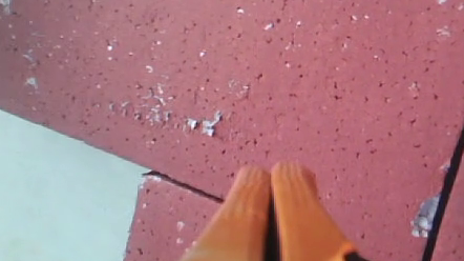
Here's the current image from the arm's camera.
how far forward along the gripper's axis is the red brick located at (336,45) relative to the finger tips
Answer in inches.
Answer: 3.5 in.
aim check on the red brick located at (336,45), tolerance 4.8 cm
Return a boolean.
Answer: True
